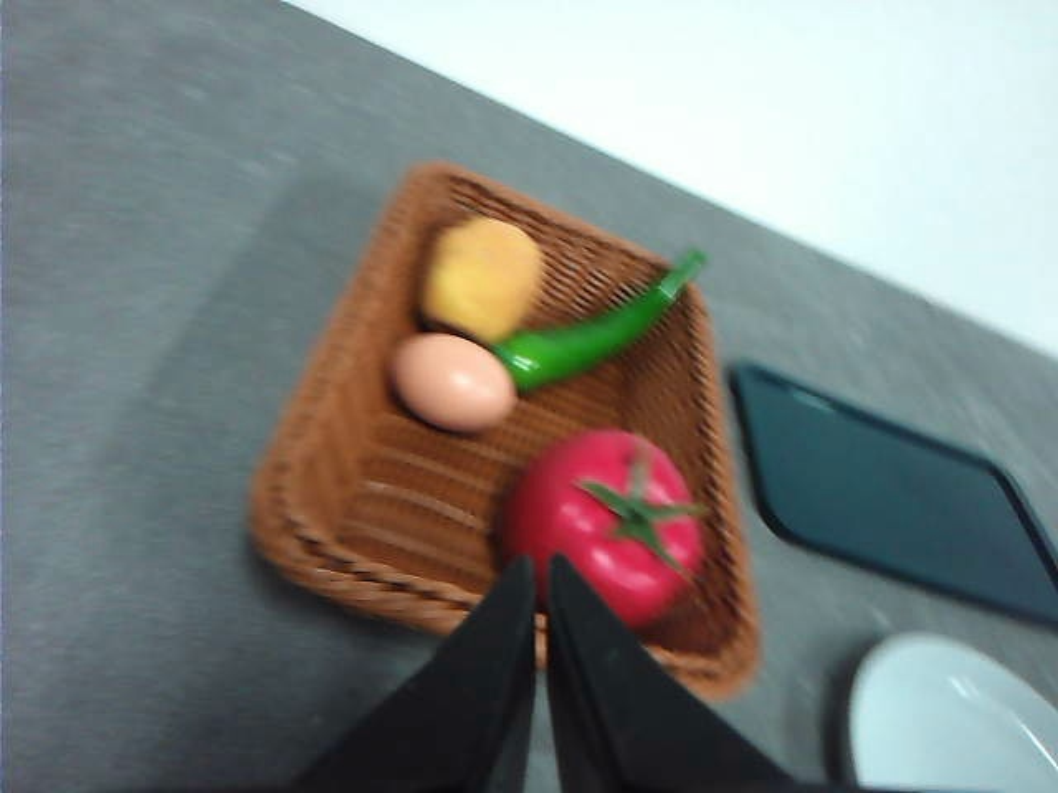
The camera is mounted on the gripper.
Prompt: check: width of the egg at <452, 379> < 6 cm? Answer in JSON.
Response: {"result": true}

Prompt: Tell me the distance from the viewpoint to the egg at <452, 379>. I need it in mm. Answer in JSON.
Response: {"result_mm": 343}

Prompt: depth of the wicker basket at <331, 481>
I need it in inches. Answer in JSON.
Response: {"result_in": 11.7}

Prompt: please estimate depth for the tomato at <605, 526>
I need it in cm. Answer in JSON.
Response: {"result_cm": 28.4}

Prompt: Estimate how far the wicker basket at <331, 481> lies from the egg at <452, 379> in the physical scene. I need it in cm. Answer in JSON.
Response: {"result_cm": 7.5}

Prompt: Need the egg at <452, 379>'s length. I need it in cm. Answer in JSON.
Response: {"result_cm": 6.0}

